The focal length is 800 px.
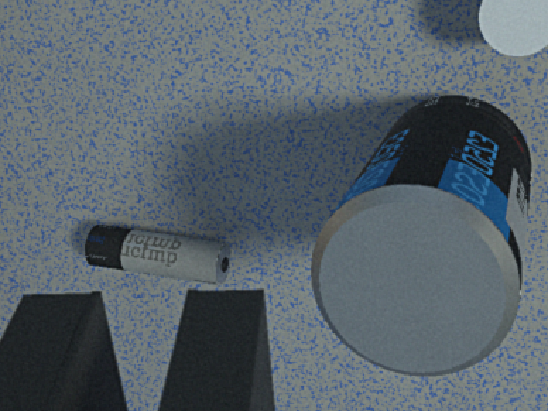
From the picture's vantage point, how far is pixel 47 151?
1.386 ft

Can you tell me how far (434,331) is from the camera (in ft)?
0.817

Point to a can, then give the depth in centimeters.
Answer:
(430, 240), 23.9 centimeters

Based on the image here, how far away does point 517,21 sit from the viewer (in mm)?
289

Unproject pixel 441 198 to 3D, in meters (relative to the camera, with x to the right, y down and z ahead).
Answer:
(0.049, -0.002, 0.235)

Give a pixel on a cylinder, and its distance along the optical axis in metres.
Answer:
(520, 13), 0.288 metres

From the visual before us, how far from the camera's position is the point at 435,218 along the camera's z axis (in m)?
0.235

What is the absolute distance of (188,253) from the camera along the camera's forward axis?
1.296ft

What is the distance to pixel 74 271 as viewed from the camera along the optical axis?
44.5 cm

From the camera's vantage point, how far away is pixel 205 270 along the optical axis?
1.286 ft

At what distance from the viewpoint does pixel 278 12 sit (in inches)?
13.96

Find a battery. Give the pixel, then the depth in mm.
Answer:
[158,254], 399 mm

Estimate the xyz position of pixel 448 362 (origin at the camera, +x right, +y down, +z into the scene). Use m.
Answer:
(0.055, 0.049, 0.252)
